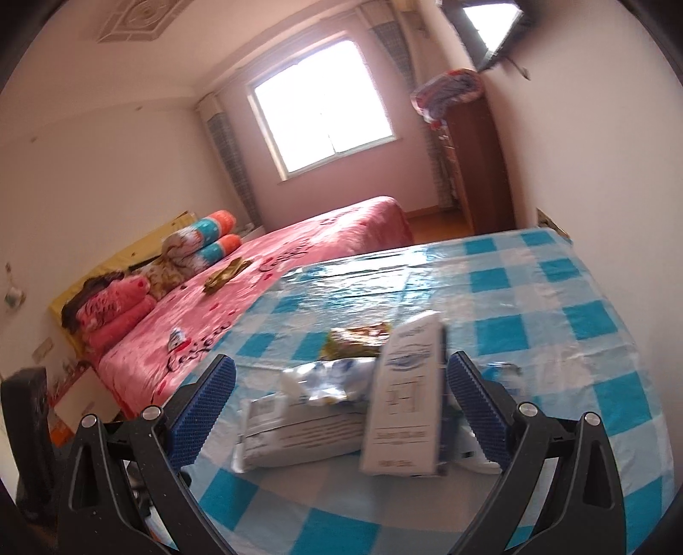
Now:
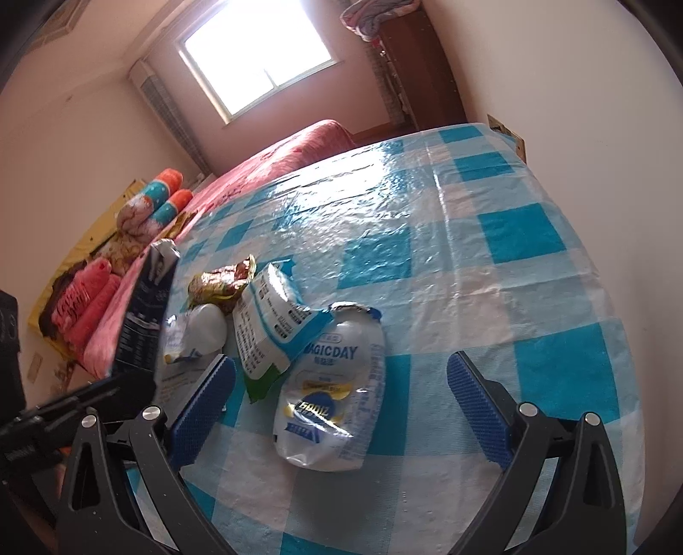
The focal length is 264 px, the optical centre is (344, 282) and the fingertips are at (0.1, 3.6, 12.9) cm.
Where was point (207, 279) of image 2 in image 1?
[350, 335]
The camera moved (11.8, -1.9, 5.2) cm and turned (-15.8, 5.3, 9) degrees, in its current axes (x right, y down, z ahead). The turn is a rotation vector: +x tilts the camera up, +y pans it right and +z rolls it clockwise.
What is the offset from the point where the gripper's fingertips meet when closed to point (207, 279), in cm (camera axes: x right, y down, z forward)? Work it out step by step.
In image 1: (350, 335)
Lens distortion: too large to triangulate
Depth by eye ≈ 23.3 cm
Right of the camera ≈ -13.4 cm
Down from the camera ≈ -0.3 cm
Offset = (right, down, depth) - fingertips = (-13.4, -0.3, 23.3) - (0.1, 3.6, 12.9) = (-13.5, -3.9, 10.4) cm
Between the fingers? no
